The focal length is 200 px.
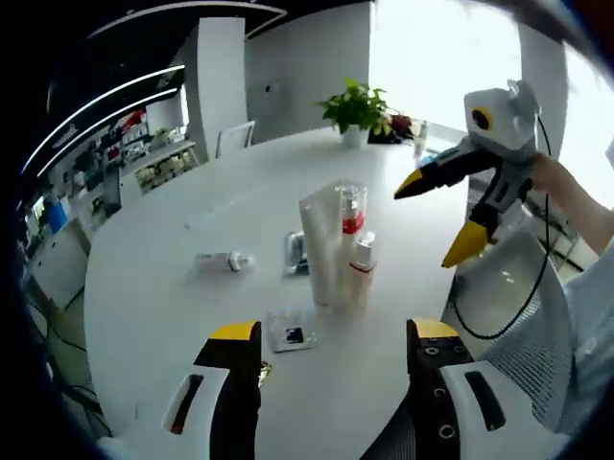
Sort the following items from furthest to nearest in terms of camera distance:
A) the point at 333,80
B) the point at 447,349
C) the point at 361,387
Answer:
the point at 333,80
the point at 361,387
the point at 447,349

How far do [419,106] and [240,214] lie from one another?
214.0 centimetres

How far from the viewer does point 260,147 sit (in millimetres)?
1062

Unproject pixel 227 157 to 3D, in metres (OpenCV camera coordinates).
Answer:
(-0.538, -0.421, 0.943)

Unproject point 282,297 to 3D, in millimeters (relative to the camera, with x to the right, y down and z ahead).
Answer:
(-70, 95, 300)

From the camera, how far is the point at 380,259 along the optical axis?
1.185 feet

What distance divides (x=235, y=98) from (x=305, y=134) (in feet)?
5.586

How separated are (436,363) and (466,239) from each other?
0.117m

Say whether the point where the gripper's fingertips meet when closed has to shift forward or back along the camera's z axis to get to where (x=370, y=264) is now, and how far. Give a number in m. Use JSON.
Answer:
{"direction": "forward", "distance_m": 0.107}

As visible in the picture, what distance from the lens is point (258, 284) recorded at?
12.54 inches

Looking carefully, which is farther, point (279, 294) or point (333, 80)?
point (333, 80)

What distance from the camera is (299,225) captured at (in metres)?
0.443

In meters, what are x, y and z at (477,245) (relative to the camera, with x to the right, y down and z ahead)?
(0.122, 0.008, 0.134)

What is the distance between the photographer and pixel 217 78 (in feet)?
5.396

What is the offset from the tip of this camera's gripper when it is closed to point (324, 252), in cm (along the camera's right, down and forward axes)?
(0.0, -3.5, 7.0)

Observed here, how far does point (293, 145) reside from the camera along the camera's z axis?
104.2 cm

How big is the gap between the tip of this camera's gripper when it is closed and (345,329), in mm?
157

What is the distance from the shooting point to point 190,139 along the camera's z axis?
2.187 m

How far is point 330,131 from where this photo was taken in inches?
53.84

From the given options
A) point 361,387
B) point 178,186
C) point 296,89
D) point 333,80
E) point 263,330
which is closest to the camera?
point 361,387

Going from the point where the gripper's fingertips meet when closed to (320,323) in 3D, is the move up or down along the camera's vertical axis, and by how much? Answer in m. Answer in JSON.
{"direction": "down", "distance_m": 0.072}

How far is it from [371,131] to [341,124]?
258 millimetres

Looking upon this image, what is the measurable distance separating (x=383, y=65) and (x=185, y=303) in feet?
8.292

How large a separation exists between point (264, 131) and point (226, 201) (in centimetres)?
283.9

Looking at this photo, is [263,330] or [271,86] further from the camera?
[271,86]

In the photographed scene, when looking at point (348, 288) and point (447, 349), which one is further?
point (348, 288)

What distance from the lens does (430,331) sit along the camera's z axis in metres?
0.086
